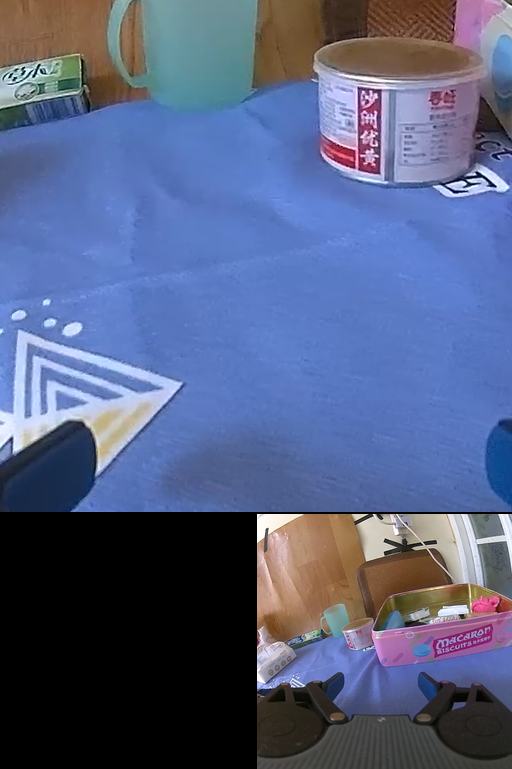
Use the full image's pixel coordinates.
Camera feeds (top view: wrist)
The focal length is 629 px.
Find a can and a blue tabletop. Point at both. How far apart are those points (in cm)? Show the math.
Can: pixel (396, 111), depth ~ 27.8 cm
Blue tabletop: pixel (325, 276), depth ~ 24.2 cm
Gap across the image ~ 8.3 cm
Depth gap = 27.8 - 24.2 = 3.6 cm
Straight-line distance = sqrt(gap across the image**2 + depth gap**2) = sqrt(8.3**2 + 3.6**2) = 9.0 cm
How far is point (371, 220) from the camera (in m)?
0.271
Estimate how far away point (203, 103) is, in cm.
40.8
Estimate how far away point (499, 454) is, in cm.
13.6
